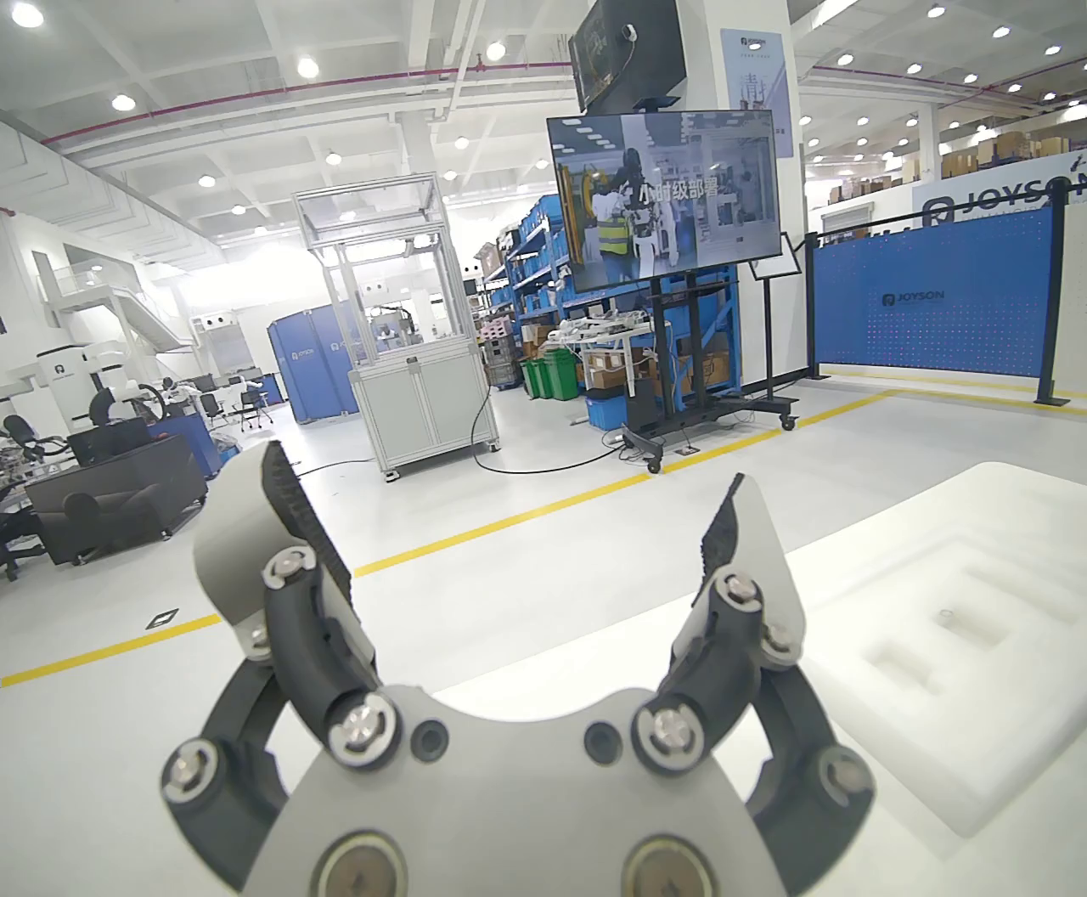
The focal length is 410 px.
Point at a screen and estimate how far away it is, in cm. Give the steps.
Pixel: (673, 196)
Edge pixels: (658, 112), (681, 269)
Size in the image = sqrt((681 - 658)^2 + (269 - 112)^2) = 159 px
Actual size: about 78.8 cm
Distance from the camera = focal length * actual size / size in the image = 410 * 78.8 / 159 = 203.2 cm
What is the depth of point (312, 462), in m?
4.152
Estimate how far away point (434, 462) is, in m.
3.264
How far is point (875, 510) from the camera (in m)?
1.489
